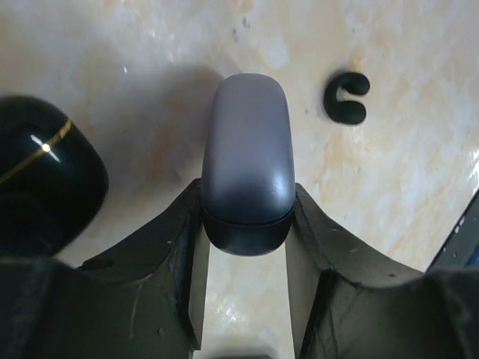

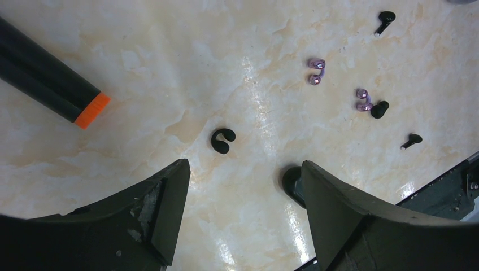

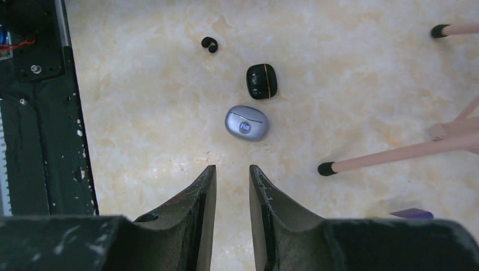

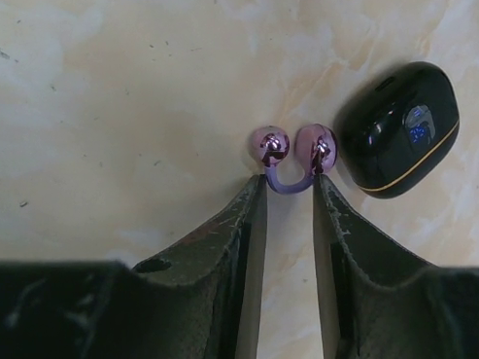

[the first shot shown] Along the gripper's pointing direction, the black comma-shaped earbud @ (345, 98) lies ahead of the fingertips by 64 millimeters.
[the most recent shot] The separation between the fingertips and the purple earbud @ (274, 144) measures 17 millimeters.
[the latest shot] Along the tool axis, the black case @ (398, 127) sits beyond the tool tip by 18 millimeters.
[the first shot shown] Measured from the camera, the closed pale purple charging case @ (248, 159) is 104 millimeters away.
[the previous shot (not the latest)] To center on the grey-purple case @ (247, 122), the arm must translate right.
